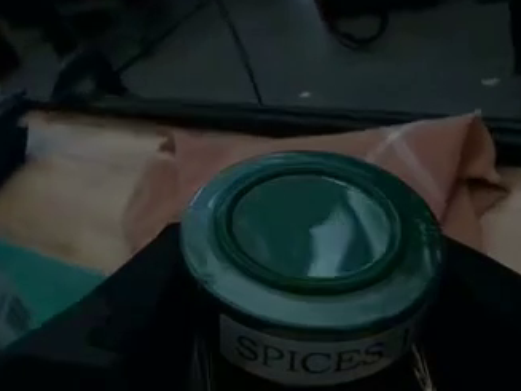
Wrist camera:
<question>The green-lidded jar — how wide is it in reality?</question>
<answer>1.5 inches</answer>
